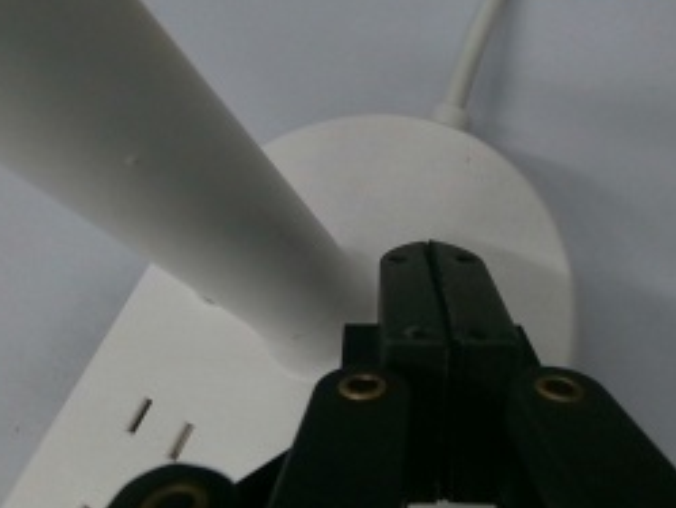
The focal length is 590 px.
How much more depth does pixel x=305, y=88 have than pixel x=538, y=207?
Just about 3.0 inches.
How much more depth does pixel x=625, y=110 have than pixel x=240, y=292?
Just about 2.4 inches.
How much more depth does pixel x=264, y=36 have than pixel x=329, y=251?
Just about 4.4 inches.
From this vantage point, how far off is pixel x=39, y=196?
It's about 8.6 inches away.
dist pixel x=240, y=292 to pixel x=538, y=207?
Estimated: 2.5 inches.
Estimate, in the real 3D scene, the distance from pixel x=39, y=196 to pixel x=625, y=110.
The distance is about 7.8 inches.
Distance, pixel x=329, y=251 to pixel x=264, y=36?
The distance is about 5.5 inches.
